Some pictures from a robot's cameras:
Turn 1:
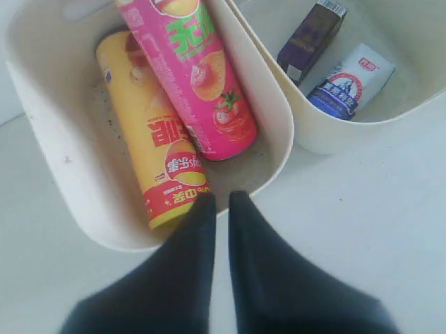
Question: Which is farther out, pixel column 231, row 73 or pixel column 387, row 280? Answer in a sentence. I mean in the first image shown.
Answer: The farther one is pixel column 387, row 280.

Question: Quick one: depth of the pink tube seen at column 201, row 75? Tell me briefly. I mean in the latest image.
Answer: Close to 11.5 inches.

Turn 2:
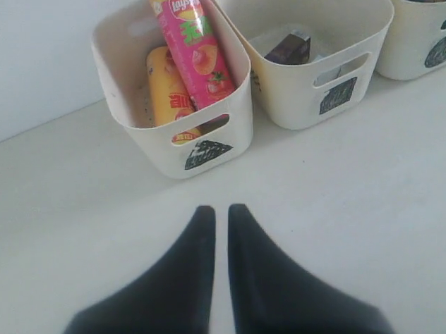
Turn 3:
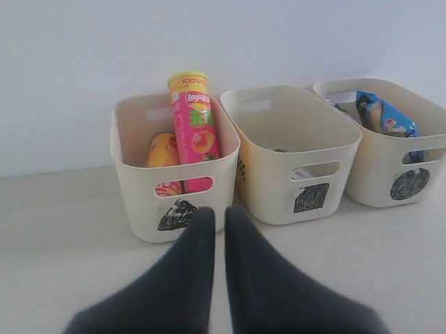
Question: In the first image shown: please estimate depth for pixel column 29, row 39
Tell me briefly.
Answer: Approximately 12.4 inches.

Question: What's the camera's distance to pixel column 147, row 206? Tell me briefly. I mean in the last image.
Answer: Close to 18.9 inches.

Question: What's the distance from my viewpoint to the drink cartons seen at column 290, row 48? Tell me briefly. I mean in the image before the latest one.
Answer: Looks like 21.0 inches.

